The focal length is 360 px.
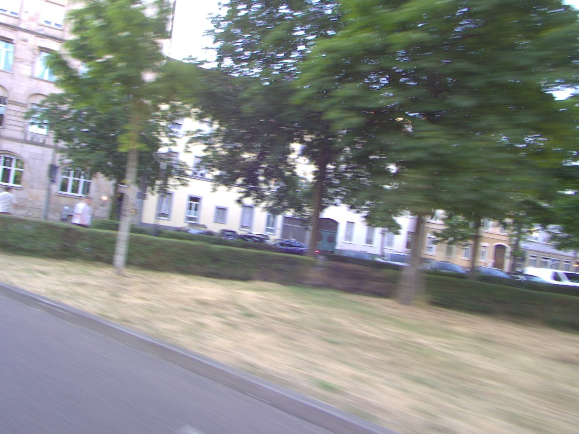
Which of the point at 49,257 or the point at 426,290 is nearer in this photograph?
the point at 49,257

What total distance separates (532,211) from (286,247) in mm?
13034

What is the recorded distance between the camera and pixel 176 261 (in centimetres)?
827

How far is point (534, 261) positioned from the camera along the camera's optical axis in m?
47.6

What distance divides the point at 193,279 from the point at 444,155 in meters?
5.52

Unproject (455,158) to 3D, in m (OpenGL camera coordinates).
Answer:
(2.95, 0.99, -6.59)

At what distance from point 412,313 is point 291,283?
3038 millimetres

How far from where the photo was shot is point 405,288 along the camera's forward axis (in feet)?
26.3

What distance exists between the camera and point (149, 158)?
17.0 m

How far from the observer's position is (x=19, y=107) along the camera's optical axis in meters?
26.0

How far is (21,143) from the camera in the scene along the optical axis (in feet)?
85.3

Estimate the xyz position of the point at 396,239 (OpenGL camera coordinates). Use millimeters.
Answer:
(11374, -2387, -39064)

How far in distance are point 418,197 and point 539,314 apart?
168 inches

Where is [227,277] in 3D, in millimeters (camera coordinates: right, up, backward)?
(-1537, -1444, -8701)

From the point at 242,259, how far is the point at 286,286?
1.29 m

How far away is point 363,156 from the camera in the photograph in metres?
8.13

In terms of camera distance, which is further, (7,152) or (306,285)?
(7,152)

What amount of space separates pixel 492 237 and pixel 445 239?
1338 cm

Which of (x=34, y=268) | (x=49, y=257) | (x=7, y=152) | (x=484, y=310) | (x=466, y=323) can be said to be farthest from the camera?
(x=7, y=152)

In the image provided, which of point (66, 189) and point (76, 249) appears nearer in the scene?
point (76, 249)

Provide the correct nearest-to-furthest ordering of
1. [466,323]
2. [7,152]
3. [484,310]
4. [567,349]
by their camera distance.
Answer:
1. [567,349]
2. [466,323]
3. [484,310]
4. [7,152]

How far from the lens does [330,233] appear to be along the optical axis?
36327mm

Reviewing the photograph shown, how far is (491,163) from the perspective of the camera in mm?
6284
